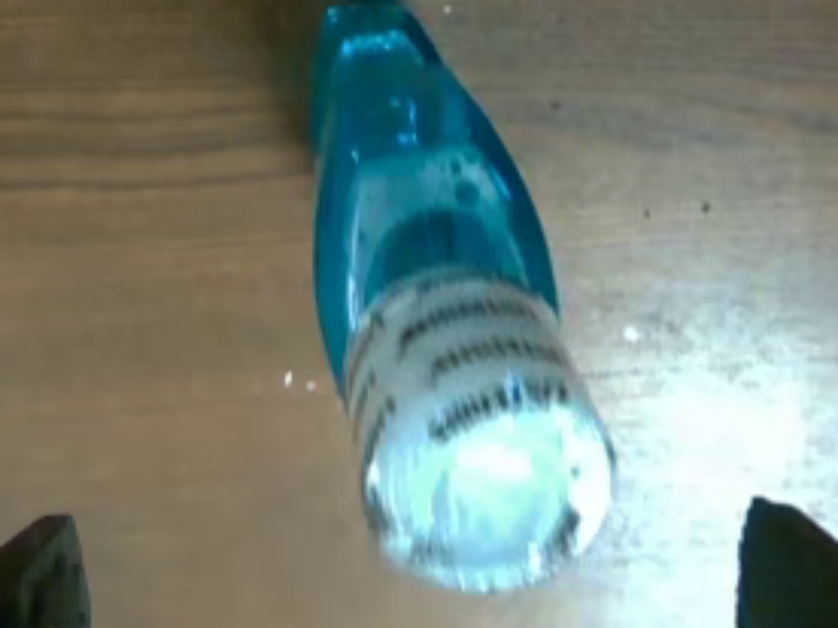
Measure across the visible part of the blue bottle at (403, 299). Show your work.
Physical span ≈ 3.8 cm
Edge pixels: (319, 320), (552, 264)
Apparent span = sqrt((552 - 319)^2 + (320 - 264)^2) = 240 px
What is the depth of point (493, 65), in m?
0.278
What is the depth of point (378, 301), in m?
0.142
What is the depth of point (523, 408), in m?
0.114
